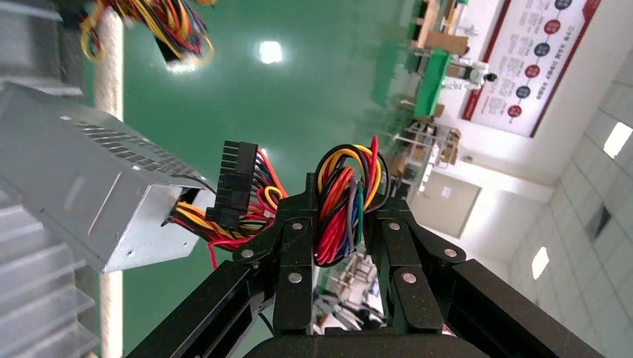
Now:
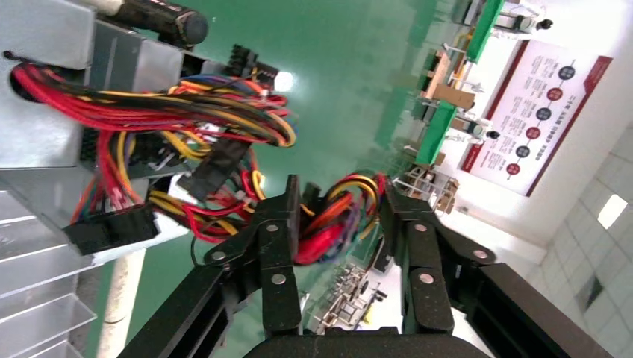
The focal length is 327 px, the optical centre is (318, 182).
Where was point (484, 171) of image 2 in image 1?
[486, 117]
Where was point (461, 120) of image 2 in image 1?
[456, 67]
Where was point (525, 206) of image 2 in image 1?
[529, 147]
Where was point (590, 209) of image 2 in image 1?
[595, 141]
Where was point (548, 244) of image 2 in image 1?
[555, 182]
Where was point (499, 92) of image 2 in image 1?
[494, 32]
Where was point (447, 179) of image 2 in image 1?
[448, 130]
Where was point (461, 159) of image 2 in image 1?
[461, 107]
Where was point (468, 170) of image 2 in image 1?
[469, 118]
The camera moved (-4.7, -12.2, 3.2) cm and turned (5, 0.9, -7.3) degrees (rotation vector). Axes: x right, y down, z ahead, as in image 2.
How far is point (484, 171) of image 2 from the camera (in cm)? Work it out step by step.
Same point in image 1: (486, 117)
Lens distortion: small
Corrected for the turn = (486, 117) rotated by (-5, -0.9, 7.3) degrees = (483, 168)
Disparity in y = 168 - 171 = -3 px, too small to triangulate
Depth by eye ≈ 1047.4 cm
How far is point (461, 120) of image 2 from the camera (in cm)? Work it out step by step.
Same point in image 1: (456, 67)
Lens distortion: small
Corrected for the turn = (456, 67) rotated by (-5, -0.9, 7.3) degrees = (458, 116)
Disparity in y = 116 - 120 = -4 px, too small to triangulate
Depth by eye ≈ 804.5 cm
